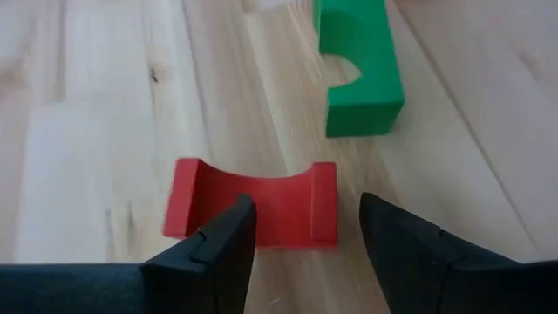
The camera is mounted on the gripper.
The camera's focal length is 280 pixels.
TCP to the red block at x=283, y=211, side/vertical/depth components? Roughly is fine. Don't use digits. Left: one centimetre, then down: zero centimetres, then forward: zero centimetres.
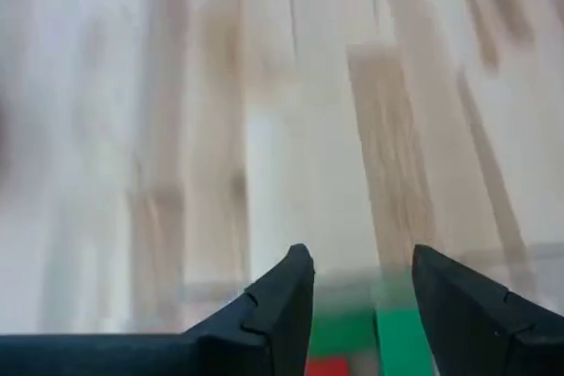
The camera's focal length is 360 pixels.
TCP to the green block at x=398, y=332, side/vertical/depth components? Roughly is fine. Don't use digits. Right: three centimetres, then down: nine centimetres, then forward: eight centimetres.
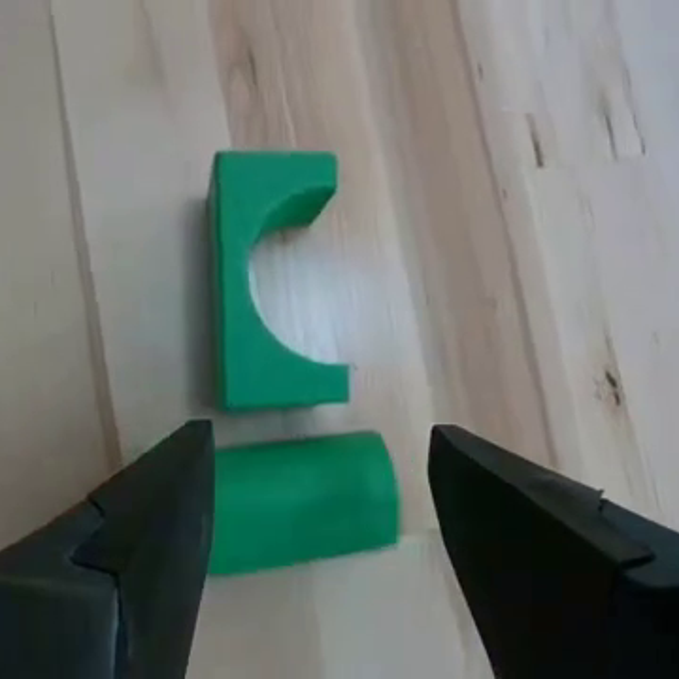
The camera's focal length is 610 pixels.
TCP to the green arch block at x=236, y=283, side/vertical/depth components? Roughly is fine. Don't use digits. Left: two centimetres, then up: two centimetres, then forward: four centimetres.
